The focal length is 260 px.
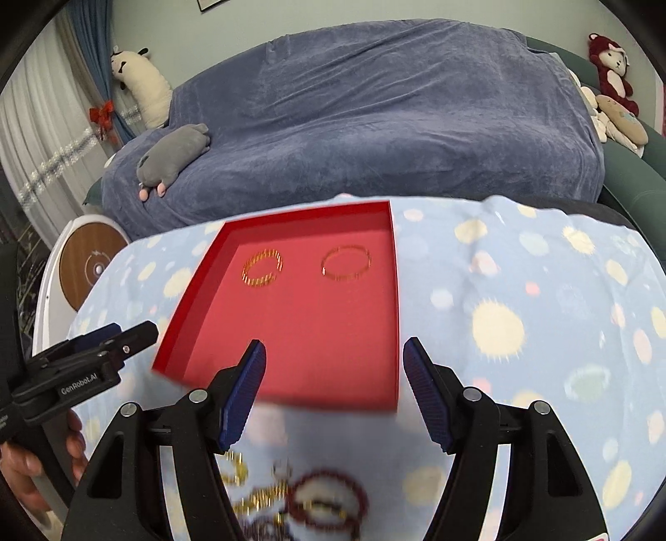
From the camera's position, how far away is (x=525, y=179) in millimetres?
641

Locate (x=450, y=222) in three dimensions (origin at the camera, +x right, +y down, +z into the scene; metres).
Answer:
(0.161, -0.080, 0.328)

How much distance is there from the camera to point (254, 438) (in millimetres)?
195

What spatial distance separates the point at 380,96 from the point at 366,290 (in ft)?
3.168

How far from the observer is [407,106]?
0.832 meters

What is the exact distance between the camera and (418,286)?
27.0 centimetres

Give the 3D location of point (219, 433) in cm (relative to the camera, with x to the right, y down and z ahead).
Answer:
(-3.4, 4.6, 6.1)

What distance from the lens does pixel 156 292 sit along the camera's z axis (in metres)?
0.370

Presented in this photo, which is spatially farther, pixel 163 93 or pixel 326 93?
pixel 163 93

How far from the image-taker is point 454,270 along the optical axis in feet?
0.896

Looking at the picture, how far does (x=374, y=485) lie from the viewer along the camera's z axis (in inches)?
5.94

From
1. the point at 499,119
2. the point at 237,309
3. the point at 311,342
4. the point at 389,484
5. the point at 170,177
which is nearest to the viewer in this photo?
the point at 389,484

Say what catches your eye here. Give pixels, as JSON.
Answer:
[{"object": "dark red bead bracelet", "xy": [329, 502]}, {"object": "thin bangle", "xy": [346, 263]}]

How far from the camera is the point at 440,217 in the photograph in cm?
34.0

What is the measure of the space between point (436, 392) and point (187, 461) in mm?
79

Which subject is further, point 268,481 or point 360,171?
point 360,171

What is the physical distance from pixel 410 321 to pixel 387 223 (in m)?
0.143

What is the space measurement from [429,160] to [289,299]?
0.653 meters
